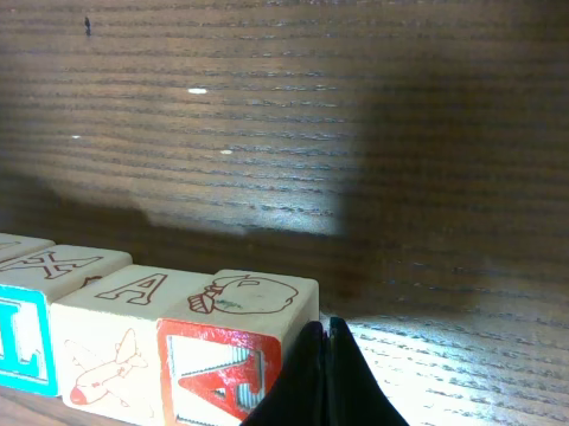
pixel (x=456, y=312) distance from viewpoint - 9.3 cm
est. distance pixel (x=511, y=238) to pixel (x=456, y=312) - 2.3 cm
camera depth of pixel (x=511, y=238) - 8.5 cm
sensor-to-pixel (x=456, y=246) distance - 8.9 cm
